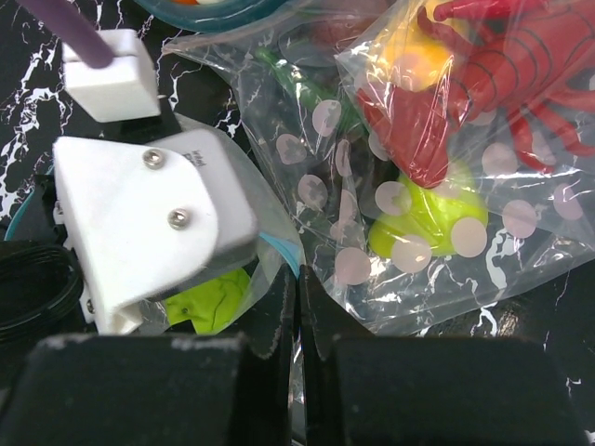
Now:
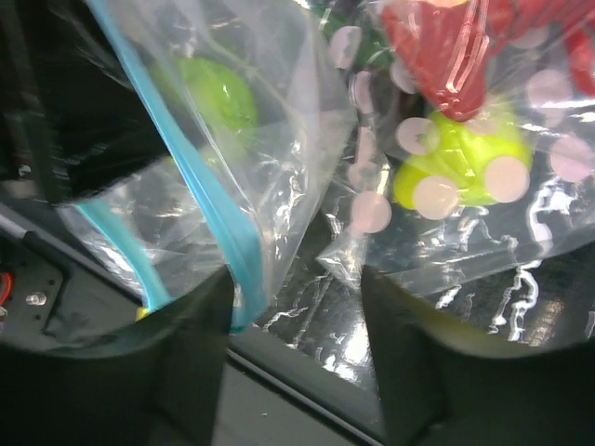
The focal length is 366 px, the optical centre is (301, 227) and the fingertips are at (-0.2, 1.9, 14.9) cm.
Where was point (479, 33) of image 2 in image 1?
[441, 117]
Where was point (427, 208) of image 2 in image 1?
[404, 264]
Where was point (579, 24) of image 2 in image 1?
[521, 113]
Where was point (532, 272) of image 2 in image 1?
[491, 311]
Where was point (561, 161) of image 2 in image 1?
[513, 222]
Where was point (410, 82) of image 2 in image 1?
[385, 153]
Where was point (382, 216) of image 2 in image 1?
[364, 269]
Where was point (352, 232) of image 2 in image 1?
[336, 284]
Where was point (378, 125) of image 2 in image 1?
[355, 187]
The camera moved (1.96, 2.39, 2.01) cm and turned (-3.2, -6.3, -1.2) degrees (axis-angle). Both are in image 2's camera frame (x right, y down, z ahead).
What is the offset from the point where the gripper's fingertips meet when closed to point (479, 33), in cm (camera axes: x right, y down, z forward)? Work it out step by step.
Match in image 1: (441, 117)
Lens distortion: small
With the camera's turn undone = (441, 117) rotated by (3.2, 6.3, 1.2) degrees = (495, 92)
Shift in y = 92 - 33 = 59 px
Pixels from centre = 92 - 227 = -135 px
Depth = (focal length · move down - pixels from centre · move ahead) / shift = (366 · 2.39 - (-135) · 2.01) / 59 = (874.74 - (-271.35)) / 59 = 1146.09 / 59 = 19.4 cm
Right of the camera ≈ 9.6 cm
Down from the camera ≈ -10.4 cm
Offset = (right, down, depth) - fingertips = (9.6, -10.4, 19.4) - (-0.2, 1.9, 14.9) = (9.8, -12.3, 4.5) cm
Is that point where the fingertips would close? no
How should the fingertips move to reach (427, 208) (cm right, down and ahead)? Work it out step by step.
Match in image 1: (404, 264)
Lens distortion: small
With the camera's turn undone = (404, 264) rotated by (3.2, 6.3, 1.2) degrees = (448, 247)
Shift in y = 247 - 208 = 39 px
Pixels from centre = 247 - 227 = 20 px
Depth = (focal length · move down - pixels from centre · move ahead) / shift = (366 · 2.39 - 20 · 2.01) / 39 = (874.74 - 40.2) / 39 = 834.54 / 39 = 21.4 cm
Right of the camera = (x - centre x) · depth / focal length = (427 - 301) · 21.4 / 366 = 7.4 cm
Down from the camera = (y - centre y) · depth / focal length = (208 - 227) · 21.4 / 366 = -1.1 cm
Offset = (right, down, depth) - fingertips = (7.4, -1.1, 21.4) - (-0.2, 1.9, 14.9) = (7.6, -3.0, 6.5) cm
Is that point where the fingertips would close? no
